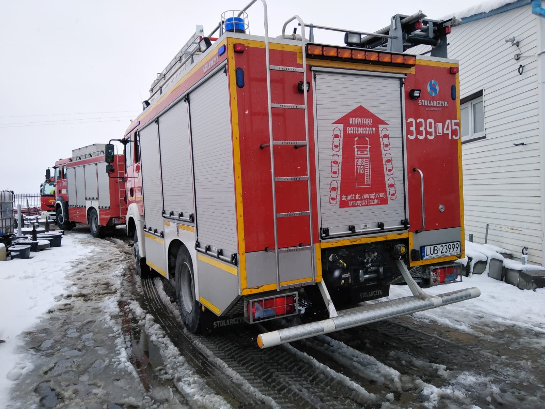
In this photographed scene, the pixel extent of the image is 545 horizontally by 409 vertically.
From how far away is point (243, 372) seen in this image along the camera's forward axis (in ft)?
13.0

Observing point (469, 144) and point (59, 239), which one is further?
point (59, 239)

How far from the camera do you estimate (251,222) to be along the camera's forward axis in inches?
140

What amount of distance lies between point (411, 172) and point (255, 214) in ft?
6.46

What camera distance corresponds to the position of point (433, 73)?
4512 mm

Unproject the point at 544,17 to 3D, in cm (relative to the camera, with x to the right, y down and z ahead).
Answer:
(479, -328, 679)

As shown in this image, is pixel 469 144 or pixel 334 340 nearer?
pixel 334 340

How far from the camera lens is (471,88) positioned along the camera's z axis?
9.09 metres

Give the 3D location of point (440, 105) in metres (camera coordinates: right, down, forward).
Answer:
(1.99, -1.17, 4.57)

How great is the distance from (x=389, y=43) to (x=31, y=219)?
80.2ft

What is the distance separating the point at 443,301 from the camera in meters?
3.95

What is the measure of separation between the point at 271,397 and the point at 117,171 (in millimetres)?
12166

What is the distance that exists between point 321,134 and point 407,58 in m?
1.33

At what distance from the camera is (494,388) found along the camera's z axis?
3.49 metres

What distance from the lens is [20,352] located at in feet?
15.2

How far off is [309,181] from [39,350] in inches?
156

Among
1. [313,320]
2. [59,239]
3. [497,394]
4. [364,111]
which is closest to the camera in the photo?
[497,394]

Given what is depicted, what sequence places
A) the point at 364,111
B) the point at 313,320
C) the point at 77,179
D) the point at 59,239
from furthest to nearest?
1. the point at 77,179
2. the point at 59,239
3. the point at 313,320
4. the point at 364,111

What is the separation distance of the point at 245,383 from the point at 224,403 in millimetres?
365

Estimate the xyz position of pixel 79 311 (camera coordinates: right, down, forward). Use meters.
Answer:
(-3.10, 1.73, 6.21)

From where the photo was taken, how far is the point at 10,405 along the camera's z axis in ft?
11.4

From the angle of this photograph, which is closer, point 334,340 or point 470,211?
point 334,340

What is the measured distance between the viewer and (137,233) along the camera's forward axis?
25.0ft
